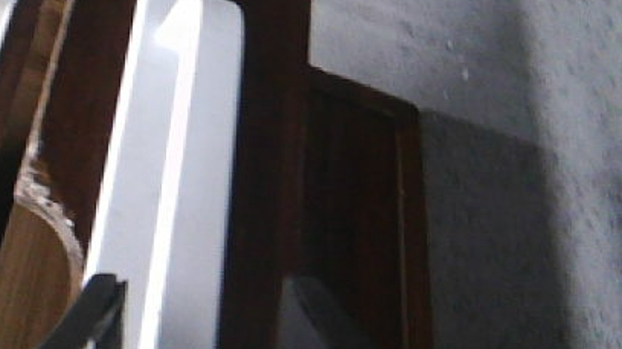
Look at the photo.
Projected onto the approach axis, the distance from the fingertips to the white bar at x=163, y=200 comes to 51 millimetres.
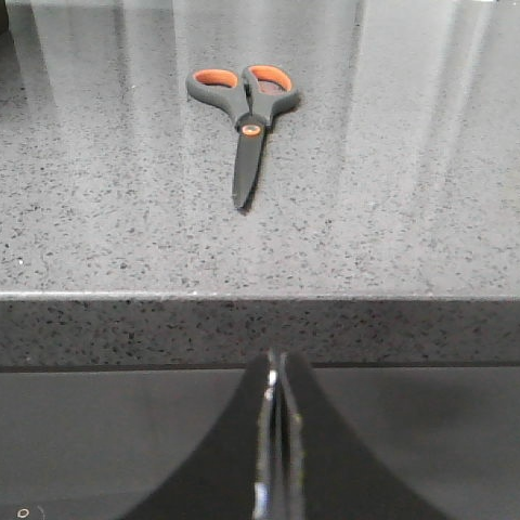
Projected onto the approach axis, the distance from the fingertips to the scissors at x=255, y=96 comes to 278 millimetres.
